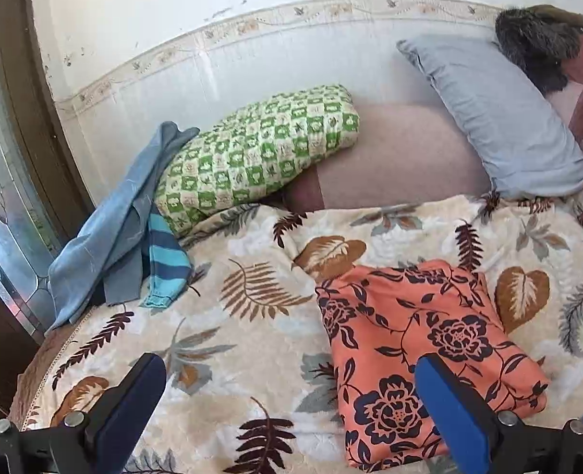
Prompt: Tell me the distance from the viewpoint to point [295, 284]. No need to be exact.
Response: Approximately 50 cm.

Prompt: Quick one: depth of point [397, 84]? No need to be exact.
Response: That's 85 cm.

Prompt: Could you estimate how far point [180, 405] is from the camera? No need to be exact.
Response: 30 cm from the camera.

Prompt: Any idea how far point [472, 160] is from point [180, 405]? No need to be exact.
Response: Around 80 cm.

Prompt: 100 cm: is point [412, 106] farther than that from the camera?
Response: no

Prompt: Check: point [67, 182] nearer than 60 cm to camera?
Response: no

